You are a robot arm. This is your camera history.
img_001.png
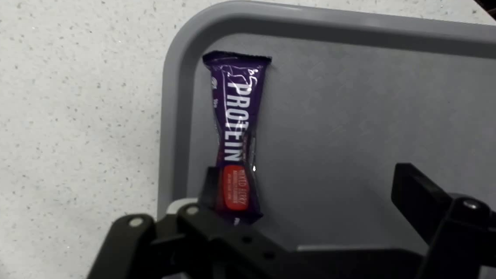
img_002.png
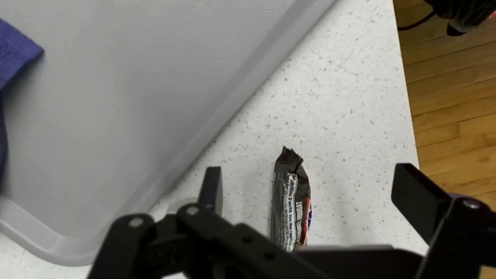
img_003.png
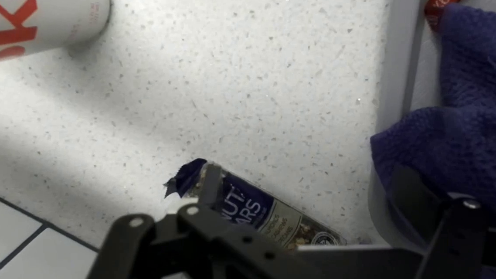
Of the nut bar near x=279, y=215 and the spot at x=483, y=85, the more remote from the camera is the nut bar near x=279, y=215.
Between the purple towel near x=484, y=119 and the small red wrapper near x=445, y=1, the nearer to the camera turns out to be the purple towel.
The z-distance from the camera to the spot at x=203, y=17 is 19.1 centimetres.
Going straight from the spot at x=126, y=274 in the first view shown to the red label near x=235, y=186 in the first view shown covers 15.4 centimetres.
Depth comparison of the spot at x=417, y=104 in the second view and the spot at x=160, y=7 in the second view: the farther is the spot at x=417, y=104 in the second view.
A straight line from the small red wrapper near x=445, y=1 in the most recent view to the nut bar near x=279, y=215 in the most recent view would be 15.9 centimetres long.
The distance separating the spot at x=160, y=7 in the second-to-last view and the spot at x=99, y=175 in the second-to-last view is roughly 15.1 centimetres.
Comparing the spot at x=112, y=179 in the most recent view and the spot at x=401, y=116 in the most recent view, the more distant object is the spot at x=112, y=179 in the most recent view.
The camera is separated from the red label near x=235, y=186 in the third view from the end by 23.5 centimetres.
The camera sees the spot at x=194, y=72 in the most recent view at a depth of 20.6 centimetres.
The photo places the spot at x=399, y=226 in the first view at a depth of 26.9 centimetres.
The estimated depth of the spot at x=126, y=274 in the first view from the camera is 8.2 centimetres.
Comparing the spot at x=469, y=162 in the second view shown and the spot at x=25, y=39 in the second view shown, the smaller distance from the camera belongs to the spot at x=25, y=39 in the second view shown.
